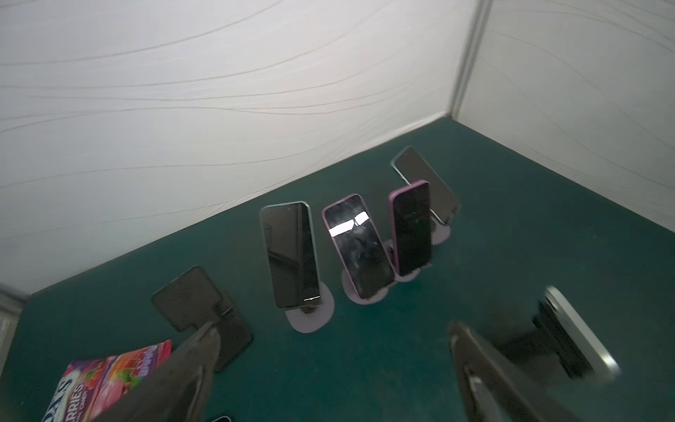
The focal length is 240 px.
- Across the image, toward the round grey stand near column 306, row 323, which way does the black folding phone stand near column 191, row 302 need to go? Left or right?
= right
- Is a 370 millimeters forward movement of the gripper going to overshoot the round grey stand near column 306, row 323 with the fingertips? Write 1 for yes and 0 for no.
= 1
